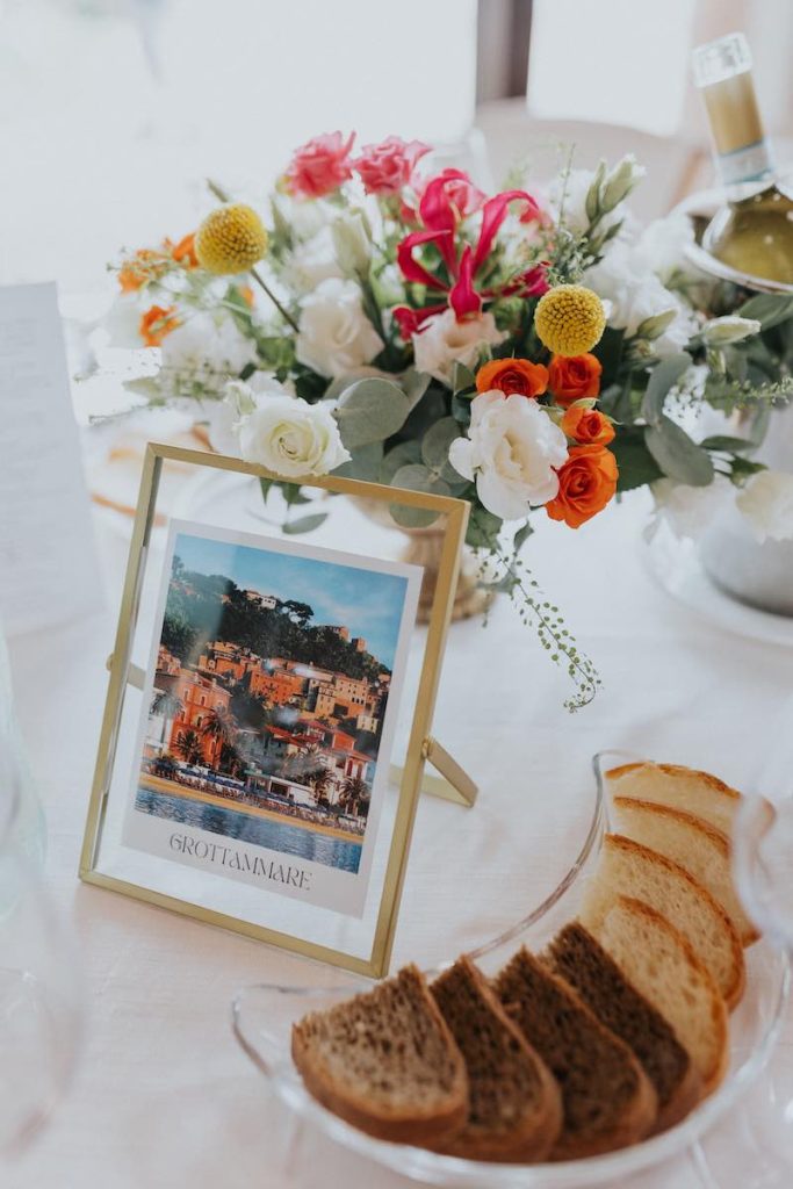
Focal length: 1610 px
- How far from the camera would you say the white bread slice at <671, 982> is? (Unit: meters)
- 0.615 m
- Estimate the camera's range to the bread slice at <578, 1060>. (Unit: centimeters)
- 58.0 cm
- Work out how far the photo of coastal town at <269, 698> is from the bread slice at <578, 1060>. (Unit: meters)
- 0.203 m
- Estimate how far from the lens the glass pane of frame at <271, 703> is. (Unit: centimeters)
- 68.8 cm
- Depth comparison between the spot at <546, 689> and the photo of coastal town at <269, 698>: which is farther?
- the spot at <546, 689>
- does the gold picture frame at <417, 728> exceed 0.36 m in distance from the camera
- yep
